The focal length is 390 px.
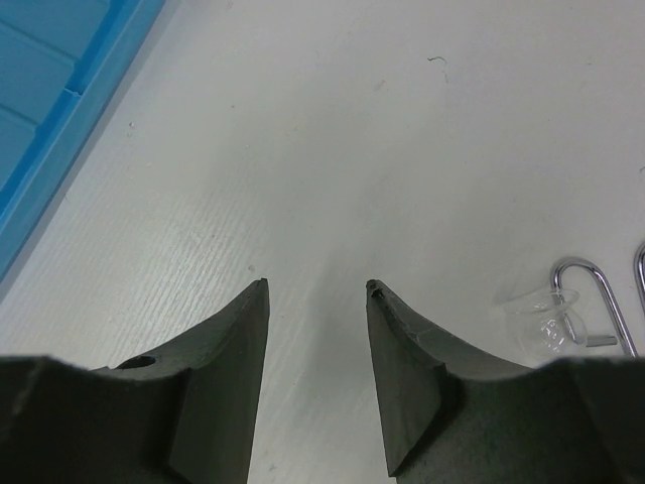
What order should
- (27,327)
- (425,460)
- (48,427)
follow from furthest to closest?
1. (27,327)
2. (425,460)
3. (48,427)

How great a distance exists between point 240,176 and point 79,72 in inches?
4.18

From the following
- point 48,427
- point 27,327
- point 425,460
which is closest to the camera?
point 48,427

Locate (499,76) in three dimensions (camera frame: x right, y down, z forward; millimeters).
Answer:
(102, -96, 225)

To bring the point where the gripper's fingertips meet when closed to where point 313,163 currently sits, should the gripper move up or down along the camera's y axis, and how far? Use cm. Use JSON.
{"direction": "up", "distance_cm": 6.1}

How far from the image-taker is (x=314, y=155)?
0.715 feet

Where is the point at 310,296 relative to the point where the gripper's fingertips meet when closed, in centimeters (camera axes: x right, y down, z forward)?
(-0.4, 1.2, 6.1)

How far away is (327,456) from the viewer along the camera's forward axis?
0.664ft

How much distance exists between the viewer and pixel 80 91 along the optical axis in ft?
0.701

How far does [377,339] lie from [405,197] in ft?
0.379

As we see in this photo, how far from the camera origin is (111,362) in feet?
0.672

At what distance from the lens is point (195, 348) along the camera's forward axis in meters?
0.083

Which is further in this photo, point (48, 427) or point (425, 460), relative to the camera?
point (425, 460)

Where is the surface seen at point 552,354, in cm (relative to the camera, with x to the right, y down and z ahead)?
(12.4, 6.0, 20.9)

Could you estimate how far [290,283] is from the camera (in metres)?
0.211

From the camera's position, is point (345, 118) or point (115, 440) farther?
point (345, 118)

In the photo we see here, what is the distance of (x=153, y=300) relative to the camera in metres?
0.208

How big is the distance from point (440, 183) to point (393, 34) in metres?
0.091

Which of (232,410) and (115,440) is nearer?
(115,440)

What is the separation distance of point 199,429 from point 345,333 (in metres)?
0.149

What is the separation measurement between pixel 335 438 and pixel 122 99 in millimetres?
218

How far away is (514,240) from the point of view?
8.50 inches

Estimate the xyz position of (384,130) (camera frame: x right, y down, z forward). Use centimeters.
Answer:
(3.5, -6.3, 22.0)

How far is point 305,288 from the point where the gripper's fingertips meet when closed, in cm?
6.2

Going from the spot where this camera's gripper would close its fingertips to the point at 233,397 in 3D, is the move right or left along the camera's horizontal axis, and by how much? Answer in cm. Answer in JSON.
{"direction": "left", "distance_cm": 1.8}

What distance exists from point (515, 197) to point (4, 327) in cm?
28.4

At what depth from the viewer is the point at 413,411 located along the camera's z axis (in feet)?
0.246
